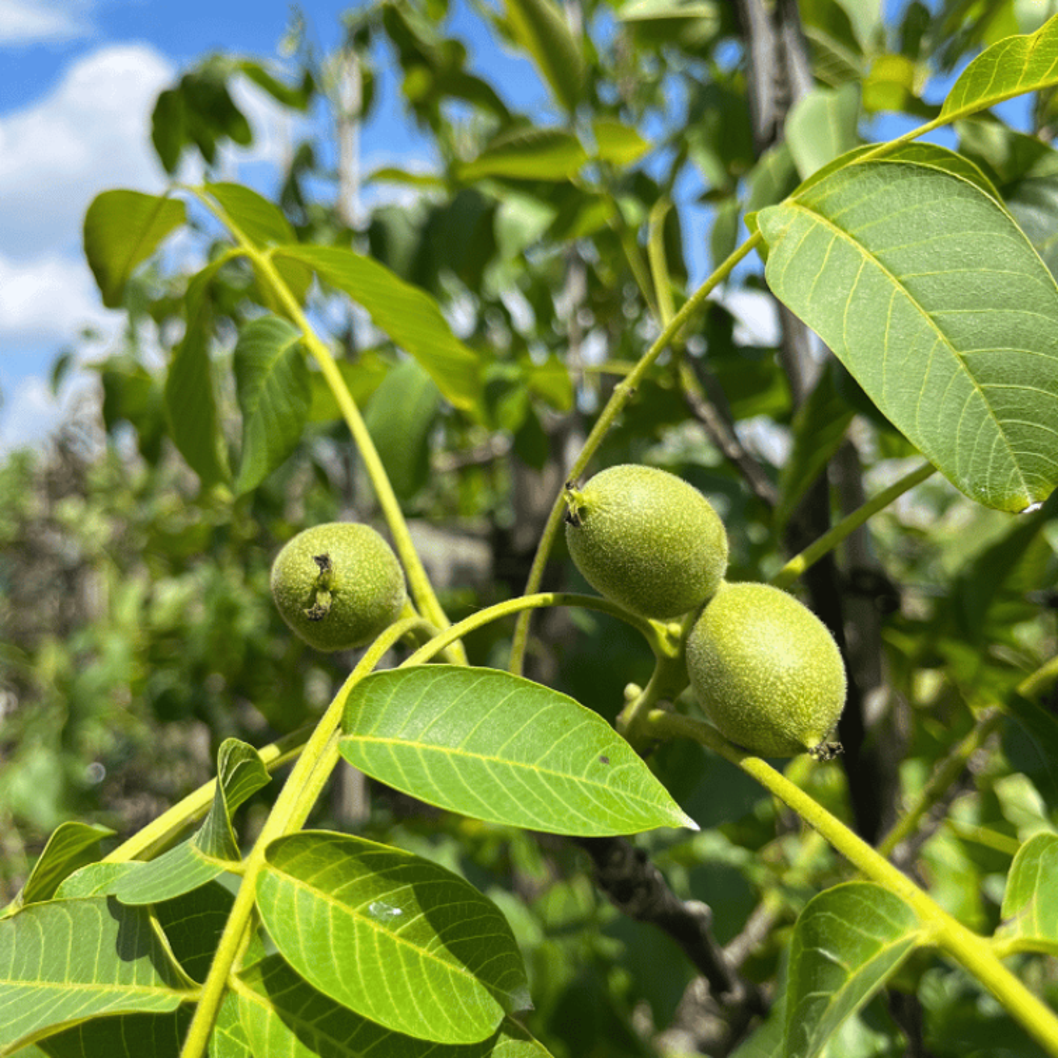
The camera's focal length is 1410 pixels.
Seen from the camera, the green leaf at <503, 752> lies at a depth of twenty-six centimetres.
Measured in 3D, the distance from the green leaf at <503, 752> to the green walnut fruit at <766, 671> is six centimetres.
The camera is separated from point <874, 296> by twenty-seven centimetres.
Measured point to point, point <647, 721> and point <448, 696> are seven centimetres apart.
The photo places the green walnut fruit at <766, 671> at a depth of thirty centimetres.
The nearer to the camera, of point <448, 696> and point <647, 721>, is point <448, 696>.
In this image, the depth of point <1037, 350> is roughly twenty-six centimetres.
